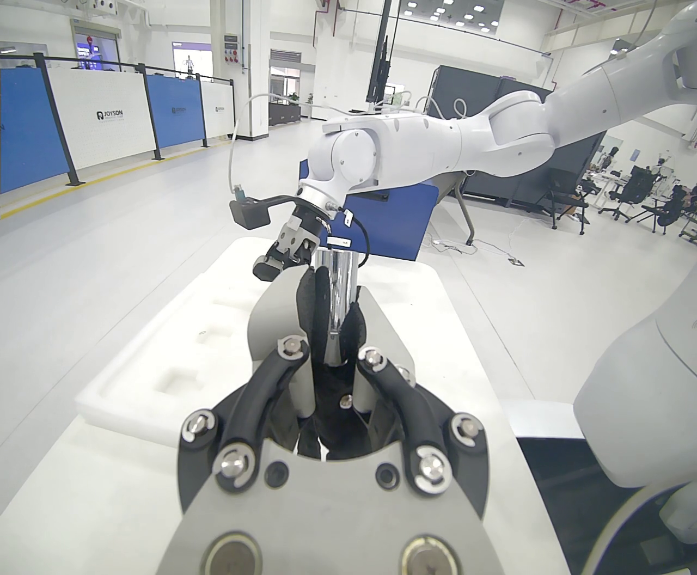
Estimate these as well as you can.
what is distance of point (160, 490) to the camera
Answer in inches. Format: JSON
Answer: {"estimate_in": 10.2}
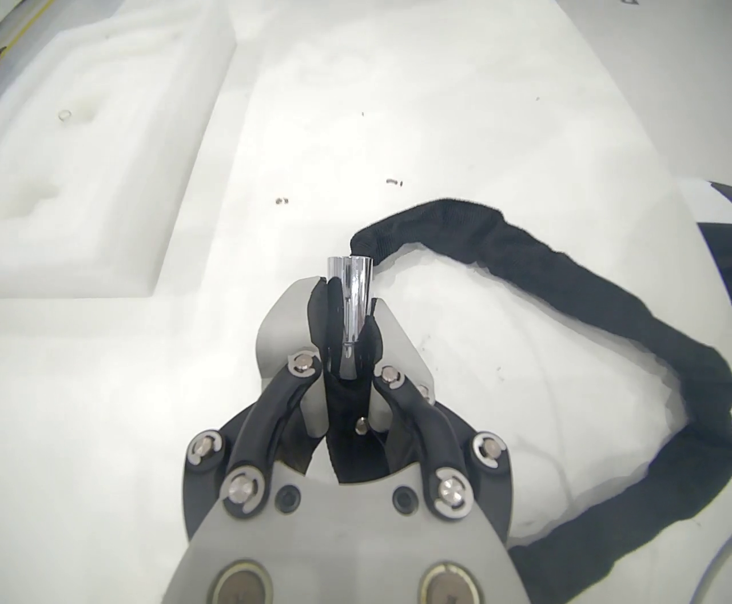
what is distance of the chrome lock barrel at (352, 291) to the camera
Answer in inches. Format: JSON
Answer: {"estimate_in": 4.4}
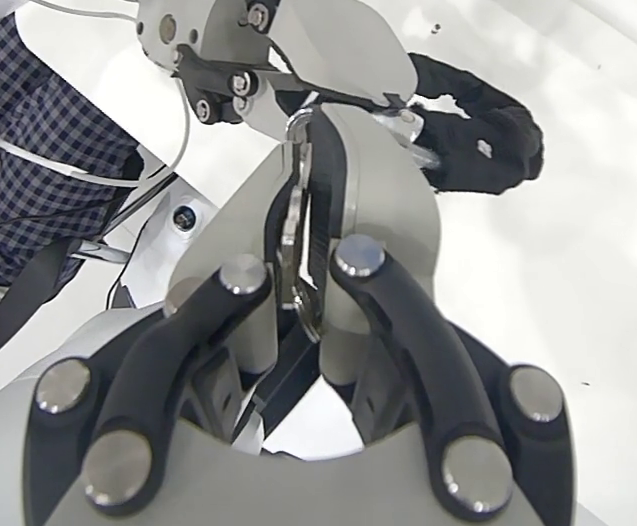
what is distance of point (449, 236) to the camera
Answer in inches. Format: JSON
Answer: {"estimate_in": 18.3}
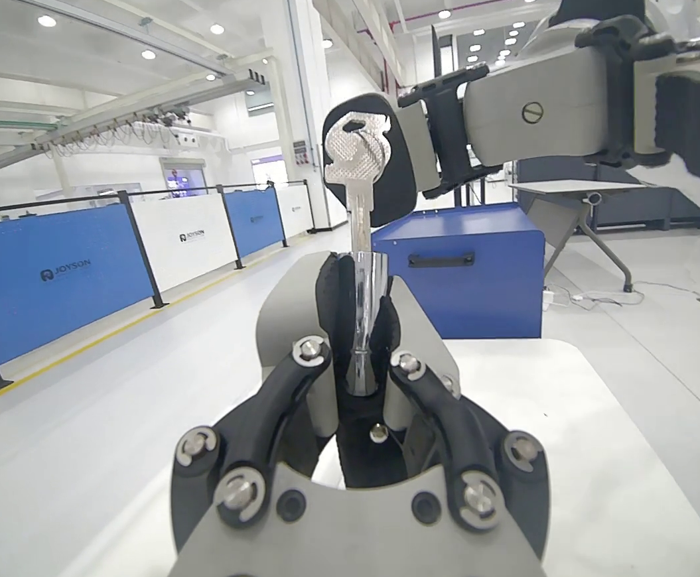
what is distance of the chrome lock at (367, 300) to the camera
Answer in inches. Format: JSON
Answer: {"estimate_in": 4.3}
